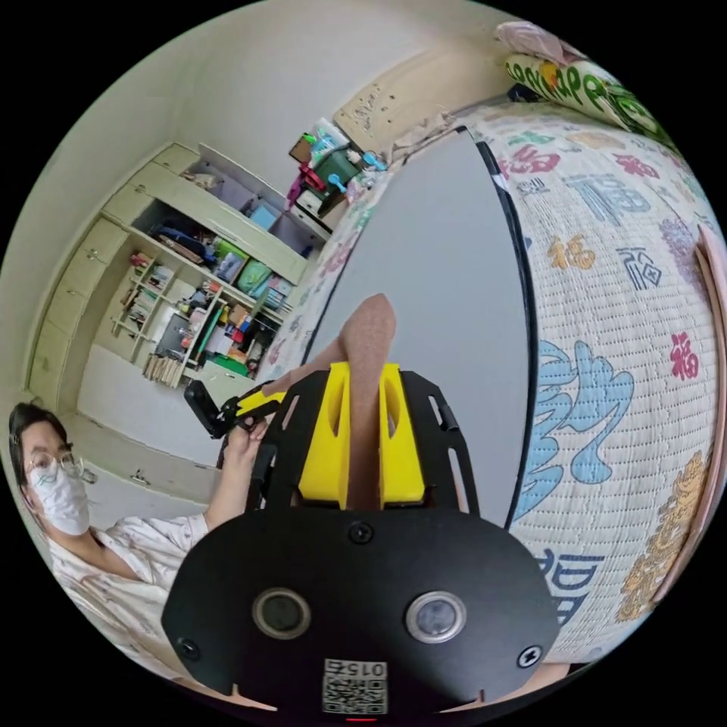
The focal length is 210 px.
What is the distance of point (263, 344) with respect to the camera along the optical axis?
2701 millimetres

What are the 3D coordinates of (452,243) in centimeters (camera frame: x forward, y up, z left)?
(30.5, 21.2, -14.8)

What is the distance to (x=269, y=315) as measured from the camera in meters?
2.36

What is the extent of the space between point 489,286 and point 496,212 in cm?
18.6

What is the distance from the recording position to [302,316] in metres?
0.76

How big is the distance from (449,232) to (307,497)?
0.43 metres

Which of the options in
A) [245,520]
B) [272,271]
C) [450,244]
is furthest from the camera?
[272,271]

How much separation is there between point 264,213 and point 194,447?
332.1cm

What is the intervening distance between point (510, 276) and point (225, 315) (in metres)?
2.89

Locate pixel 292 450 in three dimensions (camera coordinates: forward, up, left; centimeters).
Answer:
(7.1, -2.9, 2.6)

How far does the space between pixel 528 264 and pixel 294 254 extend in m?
2.94

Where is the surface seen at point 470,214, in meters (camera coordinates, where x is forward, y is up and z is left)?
(0.307, 0.289, -0.199)

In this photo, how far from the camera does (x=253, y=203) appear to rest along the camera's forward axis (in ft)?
6.98

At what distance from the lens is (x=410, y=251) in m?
0.38

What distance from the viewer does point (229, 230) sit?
187.7 cm

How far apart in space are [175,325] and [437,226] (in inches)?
112.24

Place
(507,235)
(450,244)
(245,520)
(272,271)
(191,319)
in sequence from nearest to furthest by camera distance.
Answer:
1. (245,520)
2. (507,235)
3. (450,244)
4. (191,319)
5. (272,271)

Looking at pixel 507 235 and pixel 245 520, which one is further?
pixel 507 235

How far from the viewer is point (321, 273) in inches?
33.44

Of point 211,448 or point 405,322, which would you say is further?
point 211,448

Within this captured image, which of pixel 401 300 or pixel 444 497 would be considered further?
pixel 401 300

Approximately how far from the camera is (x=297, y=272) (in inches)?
101.86

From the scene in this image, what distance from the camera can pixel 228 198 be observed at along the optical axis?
195.6 centimetres
